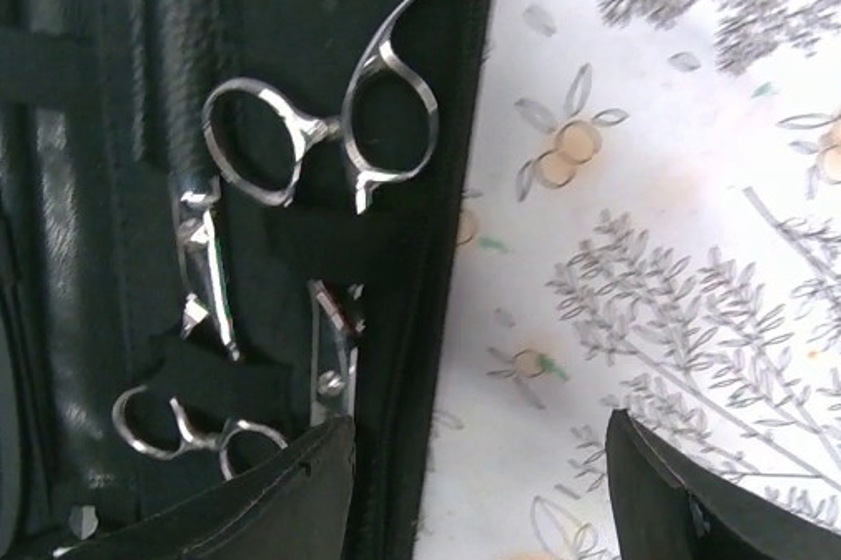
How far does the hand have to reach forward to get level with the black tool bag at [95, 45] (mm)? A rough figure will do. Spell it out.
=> seventy-one millimetres
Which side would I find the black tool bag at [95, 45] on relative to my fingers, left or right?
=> left
